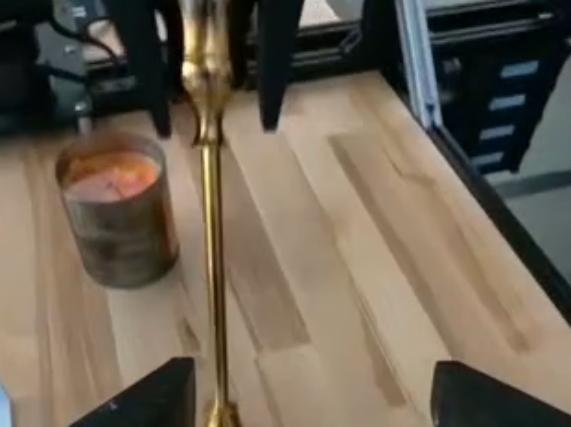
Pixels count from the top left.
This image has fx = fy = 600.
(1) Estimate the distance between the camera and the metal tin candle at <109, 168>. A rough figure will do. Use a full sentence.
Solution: Seen from the camera, the metal tin candle at <109, 168> lies at a depth of 43 centimeters.
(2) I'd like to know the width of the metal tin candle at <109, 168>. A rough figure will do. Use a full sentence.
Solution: Width-wise, the metal tin candle at <109, 168> comes in at 7 centimeters.
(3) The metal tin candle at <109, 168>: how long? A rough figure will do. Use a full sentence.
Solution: A ruler laid along the metal tin candle at <109, 168> would read about 12 centimeters.
